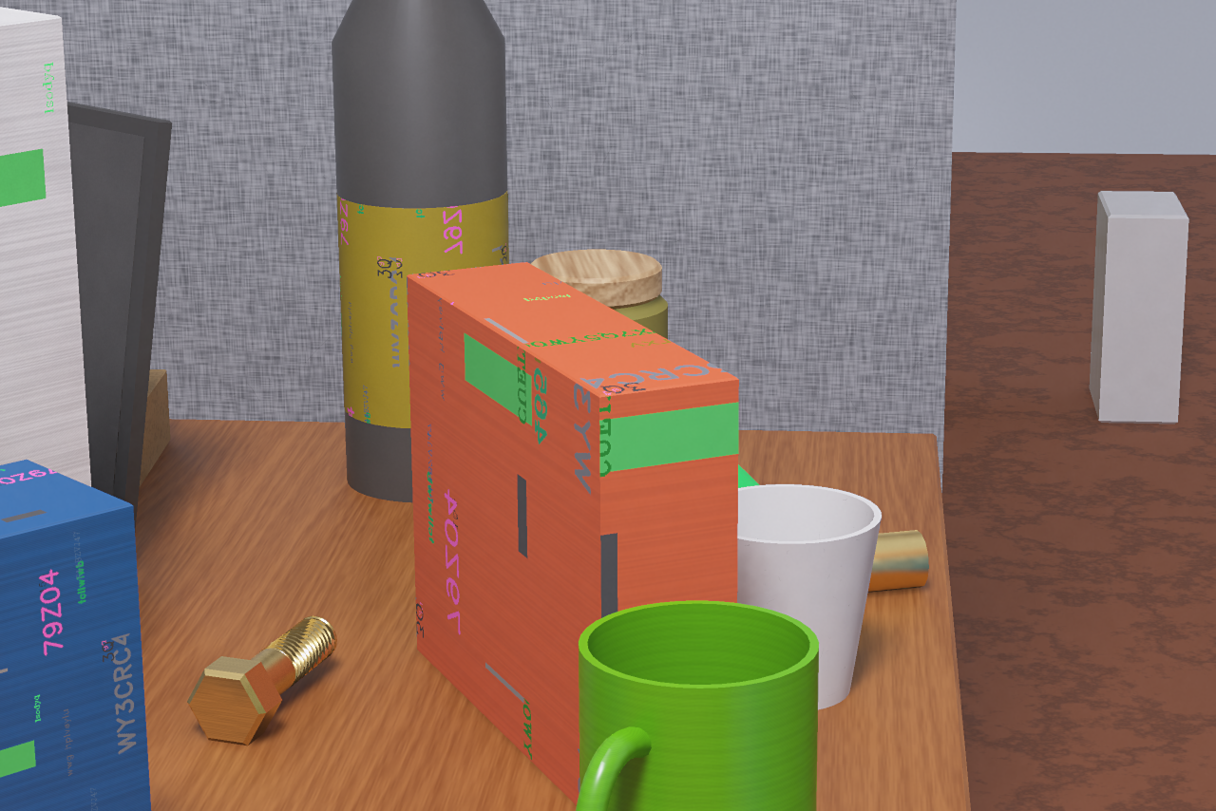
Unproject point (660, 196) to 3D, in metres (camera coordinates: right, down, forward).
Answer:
(0.032, -0.128, 1.645)

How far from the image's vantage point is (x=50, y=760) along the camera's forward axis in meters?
0.858

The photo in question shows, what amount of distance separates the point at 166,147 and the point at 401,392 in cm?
19.1

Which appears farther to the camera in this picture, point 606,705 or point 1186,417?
point 1186,417

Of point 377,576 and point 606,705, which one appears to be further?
point 377,576

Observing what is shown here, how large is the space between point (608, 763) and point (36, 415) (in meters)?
0.328

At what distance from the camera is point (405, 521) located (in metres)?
1.363

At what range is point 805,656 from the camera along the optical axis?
0.910 metres

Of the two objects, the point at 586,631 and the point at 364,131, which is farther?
the point at 364,131

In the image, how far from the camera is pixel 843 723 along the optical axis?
111.1cm

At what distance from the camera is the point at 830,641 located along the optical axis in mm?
1113

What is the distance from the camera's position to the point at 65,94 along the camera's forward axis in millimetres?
1045

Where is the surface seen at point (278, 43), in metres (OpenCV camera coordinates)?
(-0.200, -0.220, 1.640)

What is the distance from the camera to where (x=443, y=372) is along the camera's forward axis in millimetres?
1116

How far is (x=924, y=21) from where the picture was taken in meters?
1.601

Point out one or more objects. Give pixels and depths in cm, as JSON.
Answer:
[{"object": "bolt", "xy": [257, 683], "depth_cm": 108.9}]

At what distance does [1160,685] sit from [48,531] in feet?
6.999

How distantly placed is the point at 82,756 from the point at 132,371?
17.04 inches
